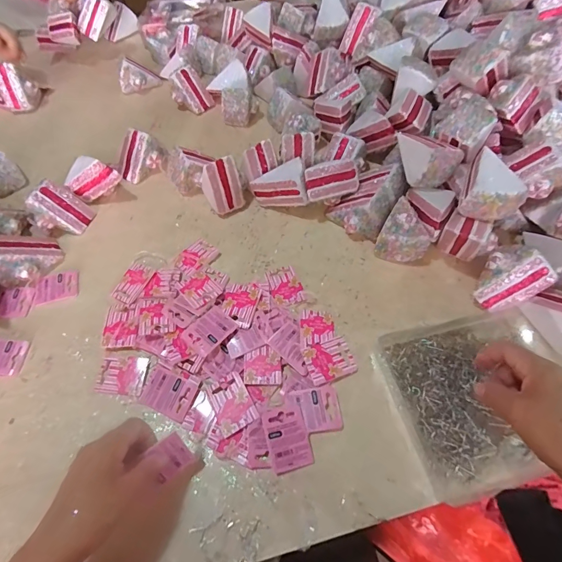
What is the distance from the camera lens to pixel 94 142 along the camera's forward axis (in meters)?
0.712

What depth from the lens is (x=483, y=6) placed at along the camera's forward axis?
64.6cm

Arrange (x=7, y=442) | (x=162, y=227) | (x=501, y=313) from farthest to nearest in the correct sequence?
(x=162, y=227) > (x=501, y=313) > (x=7, y=442)

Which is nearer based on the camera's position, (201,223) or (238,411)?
(238,411)

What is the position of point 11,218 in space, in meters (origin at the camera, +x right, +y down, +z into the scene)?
(-0.428, -0.099, 0.538)

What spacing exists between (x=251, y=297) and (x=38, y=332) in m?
0.307

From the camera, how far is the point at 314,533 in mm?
391

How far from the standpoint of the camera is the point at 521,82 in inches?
20.83

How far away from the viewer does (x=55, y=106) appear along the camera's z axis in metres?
0.753

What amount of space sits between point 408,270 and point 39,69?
0.983m

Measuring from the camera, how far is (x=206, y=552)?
0.381 metres

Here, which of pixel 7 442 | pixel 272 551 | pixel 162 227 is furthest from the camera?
pixel 162 227

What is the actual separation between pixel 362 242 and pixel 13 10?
1.183 metres

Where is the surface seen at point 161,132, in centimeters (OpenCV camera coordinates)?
(-24.5, -30.3, 69.4)

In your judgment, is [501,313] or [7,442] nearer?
[7,442]

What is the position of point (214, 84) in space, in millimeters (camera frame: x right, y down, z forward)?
(-141, -414, 717)

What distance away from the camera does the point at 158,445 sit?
36.4 cm

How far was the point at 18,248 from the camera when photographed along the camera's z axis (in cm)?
49.6

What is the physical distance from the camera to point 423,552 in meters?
0.542

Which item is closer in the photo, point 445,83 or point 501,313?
point 501,313

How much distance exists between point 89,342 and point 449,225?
0.506 meters

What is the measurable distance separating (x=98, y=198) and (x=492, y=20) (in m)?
0.776

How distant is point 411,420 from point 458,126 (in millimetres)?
396
